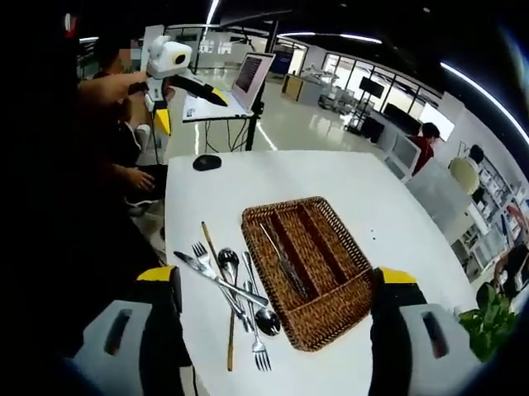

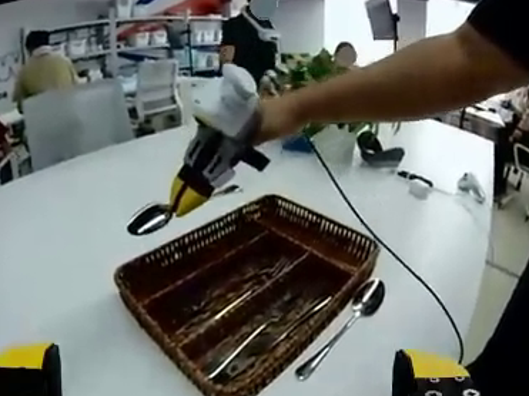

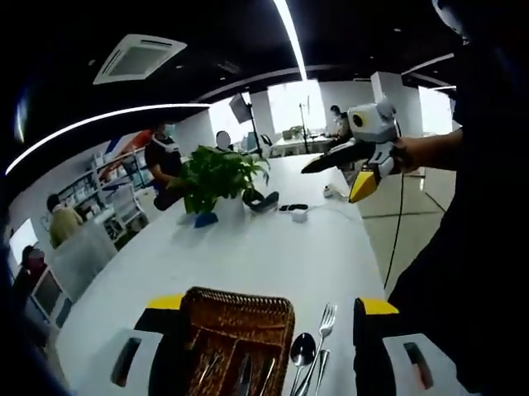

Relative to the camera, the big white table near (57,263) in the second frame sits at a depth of 17.2 inches.
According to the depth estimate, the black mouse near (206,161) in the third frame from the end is 21.8 inches from the camera.
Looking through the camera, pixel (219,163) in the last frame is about 23.5 inches away.
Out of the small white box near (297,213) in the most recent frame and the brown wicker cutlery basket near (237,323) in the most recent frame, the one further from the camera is the small white box.
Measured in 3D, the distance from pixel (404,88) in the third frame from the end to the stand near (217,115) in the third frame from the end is 255.9 inches.
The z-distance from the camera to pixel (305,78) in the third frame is 145.6 inches.
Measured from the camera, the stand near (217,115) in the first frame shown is 22.1 inches away.
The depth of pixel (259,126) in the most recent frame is 187.6 inches.
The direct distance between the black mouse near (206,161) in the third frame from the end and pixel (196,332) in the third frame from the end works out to 19.6 inches.
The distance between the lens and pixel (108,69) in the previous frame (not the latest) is 159.1 inches.
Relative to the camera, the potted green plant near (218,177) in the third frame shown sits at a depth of 23.4 inches.
